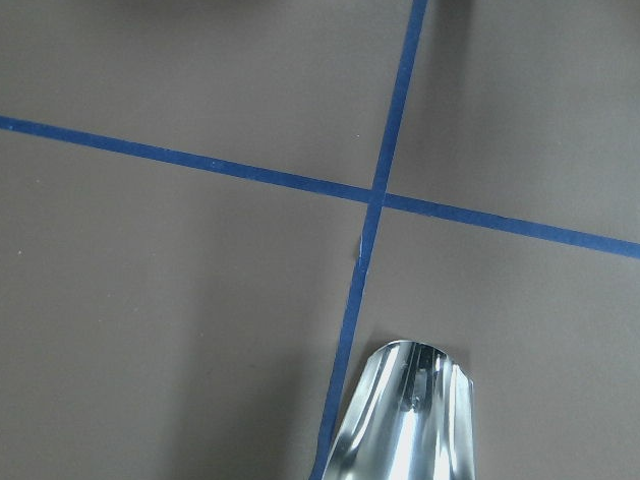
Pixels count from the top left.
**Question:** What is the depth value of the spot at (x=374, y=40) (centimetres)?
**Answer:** 33.9

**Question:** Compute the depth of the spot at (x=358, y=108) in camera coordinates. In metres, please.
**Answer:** 0.340

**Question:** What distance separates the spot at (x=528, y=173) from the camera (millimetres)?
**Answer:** 328

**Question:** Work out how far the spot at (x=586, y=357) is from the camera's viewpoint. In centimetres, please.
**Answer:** 32.3

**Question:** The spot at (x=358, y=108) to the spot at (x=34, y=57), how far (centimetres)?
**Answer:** 25.5

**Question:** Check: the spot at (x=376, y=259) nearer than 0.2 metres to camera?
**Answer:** no

